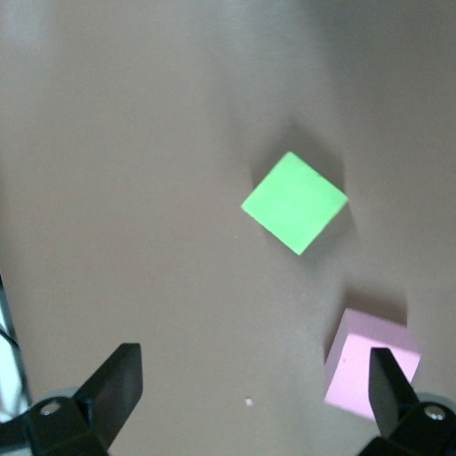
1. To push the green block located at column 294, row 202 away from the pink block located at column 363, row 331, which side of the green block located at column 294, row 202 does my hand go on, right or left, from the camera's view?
right
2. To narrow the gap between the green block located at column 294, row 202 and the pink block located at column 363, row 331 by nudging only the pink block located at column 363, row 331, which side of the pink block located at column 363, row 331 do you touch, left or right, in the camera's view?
right
